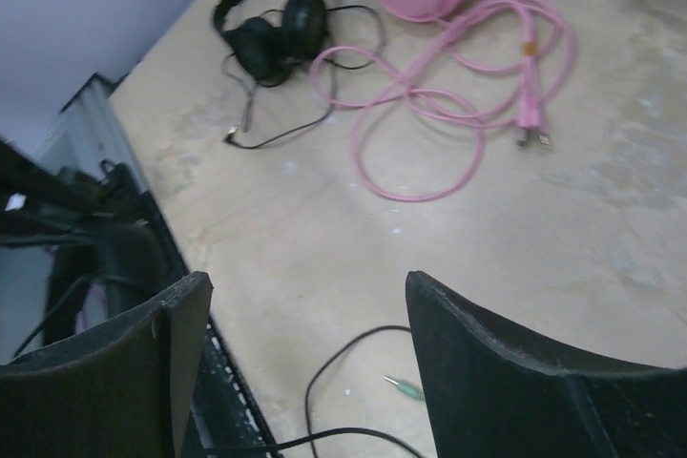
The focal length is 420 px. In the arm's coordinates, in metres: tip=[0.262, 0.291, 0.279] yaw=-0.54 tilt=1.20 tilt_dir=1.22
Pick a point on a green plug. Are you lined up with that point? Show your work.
Green plug: pixel (406, 388)
Where the gripper would land if it went straight down: (441, 319)
Gap right in the picture ≈ -0.037 m
Gap up in the picture ≈ -0.062 m
Picture right, in the arm's axes = (cos(yaw), sin(yaw)) = (cos(-0.54), sin(-0.54)) = (0.858, -0.514)
Picture up, in the arm's axes = (-sin(yaw), cos(yaw)) = (0.514, 0.858)
Move = gap right × picture right + gap up × picture up = -0.037 × (0.858, -0.514) + (-0.062) × (0.514, 0.858) = (-0.064, -0.034) m
Goal = tip + move = (0.262, 0.291) + (-0.064, -0.034) = (0.198, 0.257) m
Distance to move = √((-0.064)² + (-0.034)²) = 0.072 m
Lined up (within 0.02 m)? 0.072 ≥ 0.02, so no
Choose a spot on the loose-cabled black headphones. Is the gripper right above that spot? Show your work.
Loose-cabled black headphones: pixel (272, 48)
Where the gripper would land if it went straight down: (441, 319)
Gap right in the picture ≈ -0.152 m
Gap up in the picture ≈ 0.306 m
Picture right, in the arm's axes = (cos(yaw), sin(yaw)) = (cos(-0.54), sin(-0.54)) = (0.858, -0.514)
Picture up, in the arm's axes = (-sin(yaw), cos(yaw)) = (0.514, 0.858)
Move = gap right × picture right + gap up × picture up = -0.152 × (0.858, -0.514) + 0.306 × (0.514, 0.858) = (0.027, 0.341) m
Goal = tip + move = (0.262, 0.291) + (0.027, 0.341) = (0.289, 0.632) m
Distance to move = √(0.027² + 0.341²) = 0.342 m
Lined up (within 0.02 m)? 0.342 ≥ 0.02, so no
